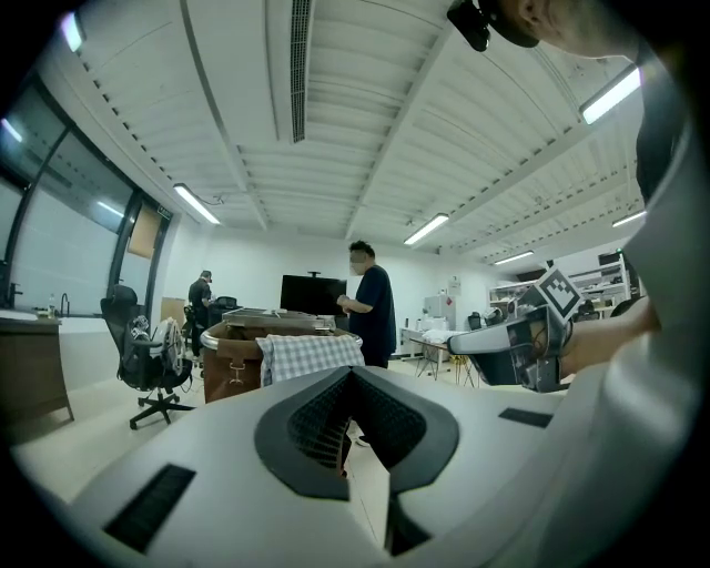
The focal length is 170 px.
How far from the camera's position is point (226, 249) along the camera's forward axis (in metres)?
3.037

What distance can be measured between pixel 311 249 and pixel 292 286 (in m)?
1.063

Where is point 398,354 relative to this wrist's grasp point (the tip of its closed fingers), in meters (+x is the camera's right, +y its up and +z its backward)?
(1.007, -1.573, -3.493)

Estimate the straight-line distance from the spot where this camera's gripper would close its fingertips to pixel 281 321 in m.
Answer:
0.576

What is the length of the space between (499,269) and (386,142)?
6189mm

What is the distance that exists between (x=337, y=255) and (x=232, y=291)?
7.733ft

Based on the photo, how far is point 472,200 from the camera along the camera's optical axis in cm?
227.0

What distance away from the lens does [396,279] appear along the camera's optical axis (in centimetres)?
391.7

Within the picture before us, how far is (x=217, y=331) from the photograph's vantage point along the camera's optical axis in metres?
0.383

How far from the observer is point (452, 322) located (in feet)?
11.820

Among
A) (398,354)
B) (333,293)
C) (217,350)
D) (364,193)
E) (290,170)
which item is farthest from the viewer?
(398,354)

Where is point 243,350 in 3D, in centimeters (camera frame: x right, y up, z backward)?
(-21.8, -13.1, -28.2)

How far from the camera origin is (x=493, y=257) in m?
4.555

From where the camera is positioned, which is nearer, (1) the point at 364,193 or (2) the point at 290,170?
(2) the point at 290,170

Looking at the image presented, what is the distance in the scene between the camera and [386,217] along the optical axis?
3.084m

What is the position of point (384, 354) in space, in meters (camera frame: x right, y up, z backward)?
(0.197, -0.469, -1.048)

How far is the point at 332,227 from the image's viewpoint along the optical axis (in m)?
3.676

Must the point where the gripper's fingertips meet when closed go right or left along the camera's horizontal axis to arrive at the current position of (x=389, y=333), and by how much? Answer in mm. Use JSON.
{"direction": "right", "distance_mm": 228}

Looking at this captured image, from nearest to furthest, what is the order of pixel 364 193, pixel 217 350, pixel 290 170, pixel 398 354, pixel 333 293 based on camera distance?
pixel 217 350 < pixel 290 170 < pixel 364 193 < pixel 333 293 < pixel 398 354

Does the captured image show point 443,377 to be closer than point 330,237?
Yes

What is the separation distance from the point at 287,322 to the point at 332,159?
204.6 cm

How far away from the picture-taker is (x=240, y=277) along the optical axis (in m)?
3.054

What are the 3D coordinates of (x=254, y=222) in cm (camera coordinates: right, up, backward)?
(-220.3, 135.5, -326.0)

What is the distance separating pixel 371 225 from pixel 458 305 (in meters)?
3.225

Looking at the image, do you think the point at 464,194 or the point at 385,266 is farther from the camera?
the point at 385,266

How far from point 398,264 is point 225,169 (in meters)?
3.839

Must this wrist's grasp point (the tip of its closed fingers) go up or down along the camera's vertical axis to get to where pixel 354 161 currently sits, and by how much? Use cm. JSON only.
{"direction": "up", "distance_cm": 157.6}
